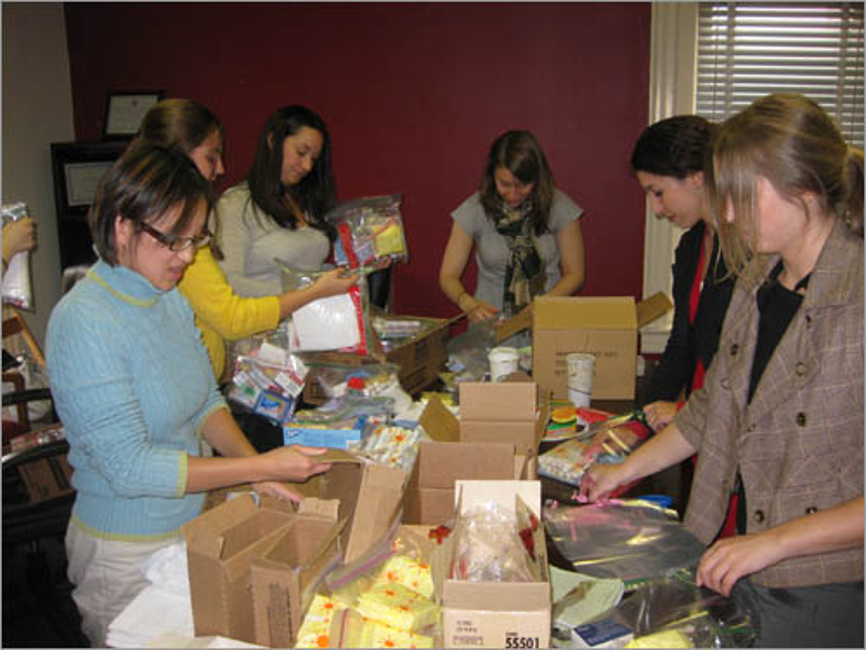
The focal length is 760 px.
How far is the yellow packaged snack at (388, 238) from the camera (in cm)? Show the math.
Edge pixels: (392, 223), (392, 257)
True size ≈ 11.6 cm
Apparent size = 257 - 223 = 34 px
Depth = focal length * true size / apparent size = 760 * 11.6 / 34 = 259.3 cm
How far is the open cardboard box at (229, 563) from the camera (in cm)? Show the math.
Edge pixels: (240, 494), (240, 640)
True size ≈ 22.0 cm
Apparent size = 640 - 494 = 146 px
Depth = focal length * true size / apparent size = 760 * 22.0 / 146 = 114.5 cm
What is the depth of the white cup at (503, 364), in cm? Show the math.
Edge pixels: (499, 346), (499, 381)
True size ≈ 11.0 cm
Apparent size = 381 - 346 = 35 px
Depth = focal length * true size / apparent size = 760 * 11.0 / 35 = 238.9 cm
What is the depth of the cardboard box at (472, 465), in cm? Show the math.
Edge pixels: (401, 517), (515, 448)
True size ≈ 27.0 cm
Apparent size = sqrt((515 - 401)^2 + (517 - 448)^2) = 133 px
Depth = focal length * true size / apparent size = 760 * 27.0 / 133 = 154.3 cm
